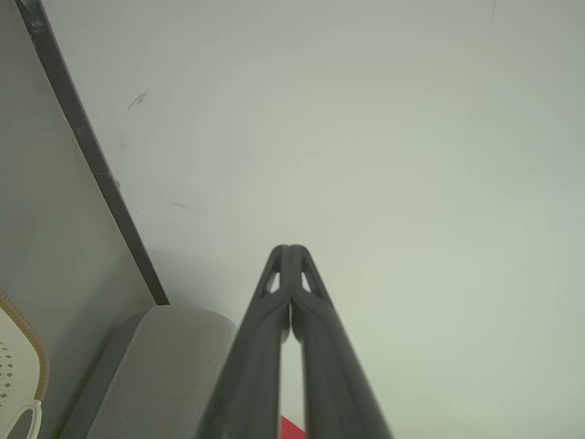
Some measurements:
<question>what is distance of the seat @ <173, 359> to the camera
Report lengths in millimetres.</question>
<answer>About 687 mm.</answer>
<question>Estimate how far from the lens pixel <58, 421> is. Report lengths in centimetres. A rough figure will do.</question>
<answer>About 61 cm.</answer>
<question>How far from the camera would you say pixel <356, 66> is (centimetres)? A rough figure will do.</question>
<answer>About 50 cm.</answer>
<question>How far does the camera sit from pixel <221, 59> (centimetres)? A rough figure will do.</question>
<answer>About 56 cm.</answer>
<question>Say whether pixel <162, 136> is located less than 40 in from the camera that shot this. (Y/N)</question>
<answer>Y.</answer>
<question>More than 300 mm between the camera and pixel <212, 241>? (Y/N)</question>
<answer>Y.</answer>
